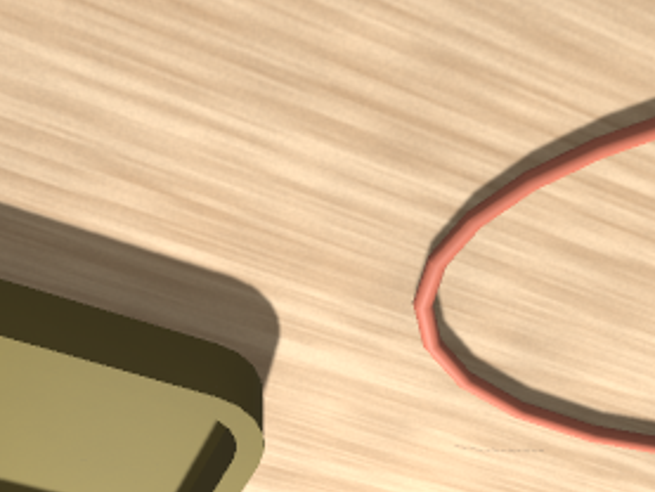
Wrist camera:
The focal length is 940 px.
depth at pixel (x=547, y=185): 166 millimeters
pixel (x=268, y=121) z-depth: 154 millimeters
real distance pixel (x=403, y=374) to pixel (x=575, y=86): 68 millimeters
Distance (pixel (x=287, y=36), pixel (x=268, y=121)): 15 millimeters
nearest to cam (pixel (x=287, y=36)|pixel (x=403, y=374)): pixel (x=287, y=36)
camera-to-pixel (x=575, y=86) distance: 154 millimeters
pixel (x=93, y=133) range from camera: 152 millimeters
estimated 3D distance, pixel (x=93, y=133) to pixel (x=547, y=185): 78 millimeters
